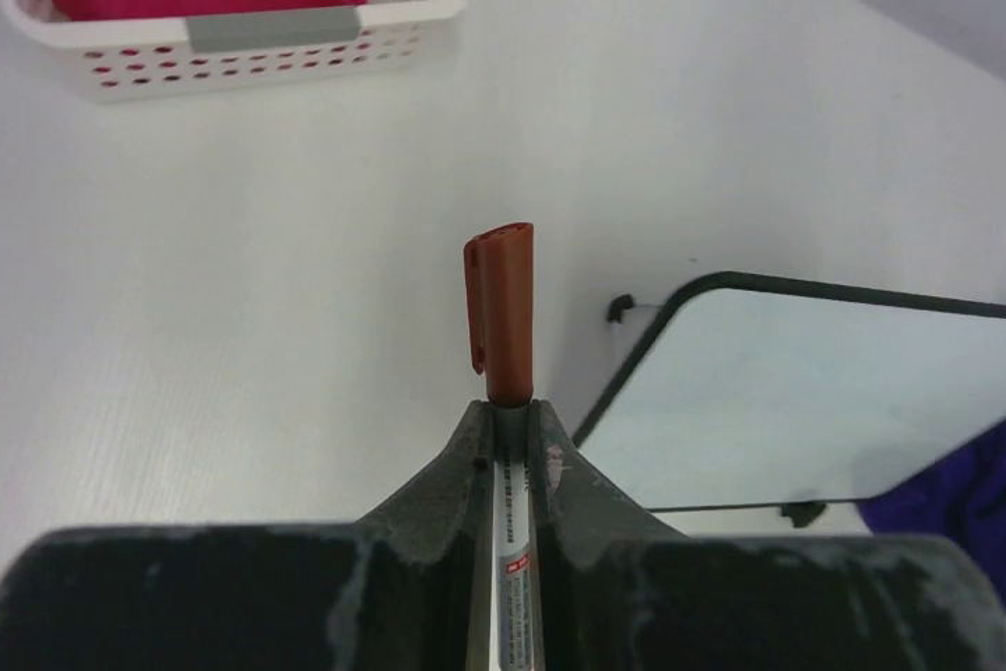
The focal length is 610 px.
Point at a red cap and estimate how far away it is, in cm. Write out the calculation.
Pixel: (499, 316)
Edge pixels: (468, 315), (533, 315)
Span in the image = 533 - 468 = 65 px
Physical span ~ 1.4 cm
Depth = focal length * physical span / span in the image = 610 * 1.4 / 65 = 13.1 cm
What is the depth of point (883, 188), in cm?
55.2
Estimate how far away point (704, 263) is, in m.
0.467
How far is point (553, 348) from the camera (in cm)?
41.2
